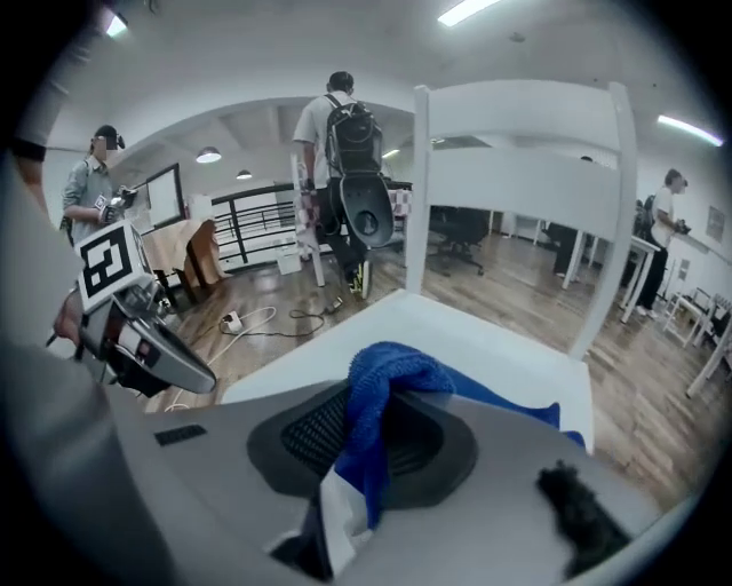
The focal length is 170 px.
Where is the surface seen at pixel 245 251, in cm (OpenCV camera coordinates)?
(-163.9, -58.6, 198.0)

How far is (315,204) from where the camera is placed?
1116 millimetres

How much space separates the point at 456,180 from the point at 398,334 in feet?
0.906

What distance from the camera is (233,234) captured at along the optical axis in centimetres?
188.2

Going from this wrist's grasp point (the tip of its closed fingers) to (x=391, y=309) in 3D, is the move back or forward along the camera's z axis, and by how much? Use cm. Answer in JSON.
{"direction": "forward", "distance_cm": 22.5}

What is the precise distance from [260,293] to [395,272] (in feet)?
4.163

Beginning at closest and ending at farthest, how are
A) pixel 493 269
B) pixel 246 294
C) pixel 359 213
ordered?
pixel 359 213 → pixel 246 294 → pixel 493 269

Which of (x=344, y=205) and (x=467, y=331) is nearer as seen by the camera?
(x=467, y=331)

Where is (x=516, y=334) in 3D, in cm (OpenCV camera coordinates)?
(25.5, 6.8, 24.0)

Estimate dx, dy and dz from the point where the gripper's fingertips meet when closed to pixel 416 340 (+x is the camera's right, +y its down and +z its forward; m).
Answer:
(0.082, 0.017, 0.149)

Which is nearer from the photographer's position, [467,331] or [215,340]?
[467,331]

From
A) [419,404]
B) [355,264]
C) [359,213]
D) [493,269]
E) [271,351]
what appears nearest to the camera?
[419,404]

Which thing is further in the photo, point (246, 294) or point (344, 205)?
point (246, 294)

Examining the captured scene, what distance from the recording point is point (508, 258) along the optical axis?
6.910 feet

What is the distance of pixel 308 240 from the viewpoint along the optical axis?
1.195 meters

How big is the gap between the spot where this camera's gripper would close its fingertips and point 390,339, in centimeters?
16.1

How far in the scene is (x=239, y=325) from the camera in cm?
96.3

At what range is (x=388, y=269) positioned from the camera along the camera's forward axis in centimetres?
174.7

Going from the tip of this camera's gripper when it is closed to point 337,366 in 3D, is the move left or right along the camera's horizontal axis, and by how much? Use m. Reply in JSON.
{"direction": "left", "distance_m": 0.034}

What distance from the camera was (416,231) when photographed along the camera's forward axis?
1.068 feet

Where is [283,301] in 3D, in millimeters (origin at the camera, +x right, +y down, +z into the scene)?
(-656, 49, 1247)

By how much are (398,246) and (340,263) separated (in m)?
1.566

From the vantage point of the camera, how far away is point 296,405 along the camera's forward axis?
0.218ft

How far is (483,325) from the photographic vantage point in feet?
0.888

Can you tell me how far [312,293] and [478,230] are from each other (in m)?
1.590

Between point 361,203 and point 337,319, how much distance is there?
72.9 cm
